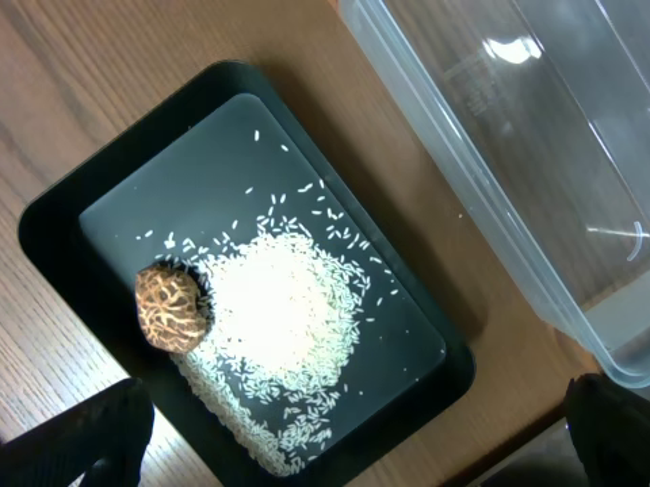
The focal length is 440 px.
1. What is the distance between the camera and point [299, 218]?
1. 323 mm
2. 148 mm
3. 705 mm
1. 323 mm
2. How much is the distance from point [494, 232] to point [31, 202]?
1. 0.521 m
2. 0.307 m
2. 0.307 m
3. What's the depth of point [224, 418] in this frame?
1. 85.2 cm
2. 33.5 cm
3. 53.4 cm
2. 33.5 cm
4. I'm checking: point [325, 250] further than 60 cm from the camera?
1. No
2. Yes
1. No
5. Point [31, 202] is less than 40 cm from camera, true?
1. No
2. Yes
2. Yes
